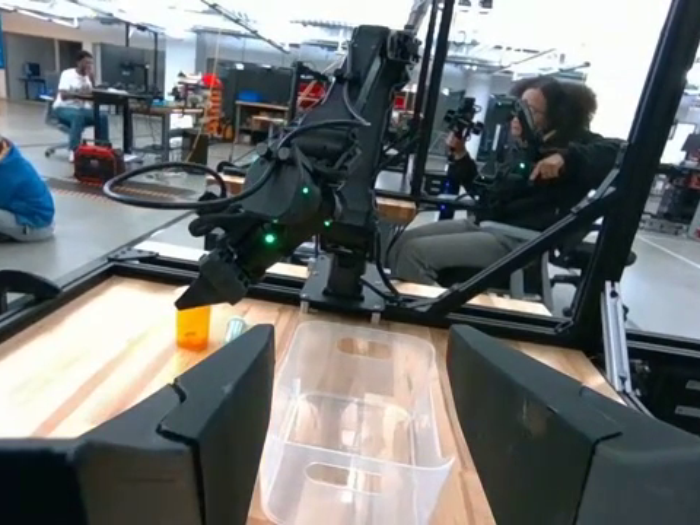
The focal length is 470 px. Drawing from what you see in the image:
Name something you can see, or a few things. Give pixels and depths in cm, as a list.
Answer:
- orange medicine bottle [193,327]: 57.0 cm

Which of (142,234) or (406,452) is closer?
(406,452)

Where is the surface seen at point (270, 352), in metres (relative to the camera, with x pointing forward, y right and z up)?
(0.096, -0.016, -0.018)

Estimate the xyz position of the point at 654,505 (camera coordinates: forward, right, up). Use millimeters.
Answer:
(51, 32, -26)

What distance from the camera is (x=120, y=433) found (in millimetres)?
59

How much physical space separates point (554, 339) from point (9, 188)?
3.45 metres

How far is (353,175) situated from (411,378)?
11.07 inches

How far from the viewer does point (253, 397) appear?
8.3 cm

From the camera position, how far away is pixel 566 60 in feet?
13.91

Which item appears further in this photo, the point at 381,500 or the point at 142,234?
the point at 142,234

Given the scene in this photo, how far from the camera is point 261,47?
15.164 ft

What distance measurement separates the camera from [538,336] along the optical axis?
0.74 metres

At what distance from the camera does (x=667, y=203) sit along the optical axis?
4.99 metres

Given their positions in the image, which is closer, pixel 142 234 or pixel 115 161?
pixel 142 234

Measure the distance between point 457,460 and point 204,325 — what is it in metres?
0.33

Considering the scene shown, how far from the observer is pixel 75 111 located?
4553 millimetres

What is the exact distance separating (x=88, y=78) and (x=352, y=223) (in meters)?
5.05

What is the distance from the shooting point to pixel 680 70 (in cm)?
61.4
